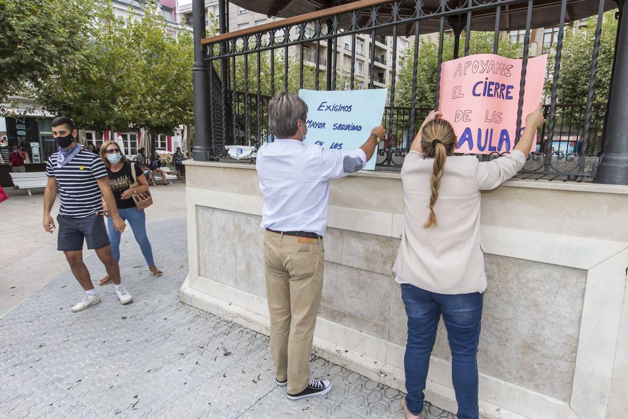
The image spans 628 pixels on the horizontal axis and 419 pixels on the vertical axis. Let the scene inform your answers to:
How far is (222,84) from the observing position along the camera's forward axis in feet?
14.2

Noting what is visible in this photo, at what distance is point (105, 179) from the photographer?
4.18 m

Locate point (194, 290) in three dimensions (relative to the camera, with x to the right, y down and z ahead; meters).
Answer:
(-1.40, 0.95, 4.45)

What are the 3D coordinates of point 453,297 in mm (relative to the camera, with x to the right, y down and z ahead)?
(809, 512, 2203)

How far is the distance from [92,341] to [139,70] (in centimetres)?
1573

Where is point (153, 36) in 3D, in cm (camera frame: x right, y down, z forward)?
(-735, -794, 1739)

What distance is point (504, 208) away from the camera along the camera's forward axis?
7.88ft

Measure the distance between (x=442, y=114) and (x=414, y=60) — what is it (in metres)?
0.48

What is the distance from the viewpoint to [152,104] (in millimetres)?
16984

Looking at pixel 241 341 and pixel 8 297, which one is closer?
pixel 241 341

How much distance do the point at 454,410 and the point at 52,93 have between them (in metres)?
17.9

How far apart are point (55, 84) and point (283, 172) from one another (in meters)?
15.7

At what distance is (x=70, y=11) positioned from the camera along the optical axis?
1253cm

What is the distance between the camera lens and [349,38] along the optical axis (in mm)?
48000

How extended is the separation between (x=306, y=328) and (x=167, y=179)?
60.3 ft

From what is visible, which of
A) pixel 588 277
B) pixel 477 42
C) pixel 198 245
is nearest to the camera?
pixel 588 277

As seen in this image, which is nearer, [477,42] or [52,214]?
[52,214]

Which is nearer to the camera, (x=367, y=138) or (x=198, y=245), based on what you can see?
(x=367, y=138)

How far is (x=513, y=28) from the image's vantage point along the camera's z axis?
5.91 m

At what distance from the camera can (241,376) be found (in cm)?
310

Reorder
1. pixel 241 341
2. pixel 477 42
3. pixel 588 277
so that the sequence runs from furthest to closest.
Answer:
pixel 477 42 → pixel 241 341 → pixel 588 277

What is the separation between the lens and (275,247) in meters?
2.62

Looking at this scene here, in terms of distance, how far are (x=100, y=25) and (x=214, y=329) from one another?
16627 millimetres
